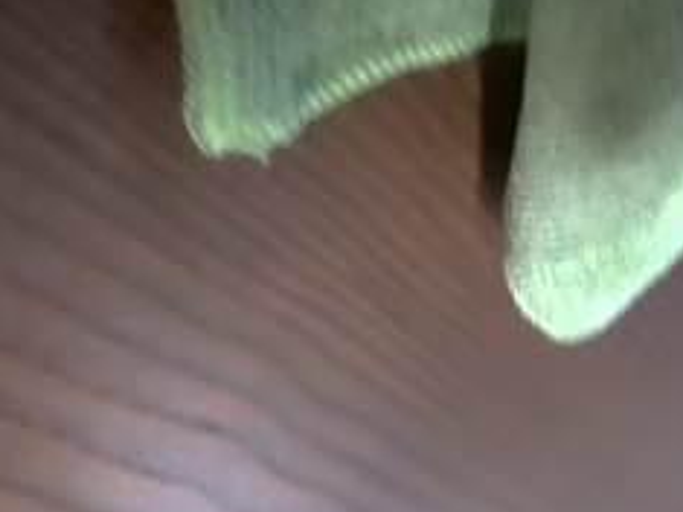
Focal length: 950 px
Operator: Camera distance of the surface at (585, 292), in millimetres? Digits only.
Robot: 187
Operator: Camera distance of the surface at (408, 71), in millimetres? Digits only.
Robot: 153
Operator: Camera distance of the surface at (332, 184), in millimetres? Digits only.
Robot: 155
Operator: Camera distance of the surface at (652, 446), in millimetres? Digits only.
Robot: 355
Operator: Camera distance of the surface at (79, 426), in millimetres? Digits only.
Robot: 146
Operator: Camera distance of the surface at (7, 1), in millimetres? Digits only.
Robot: 101
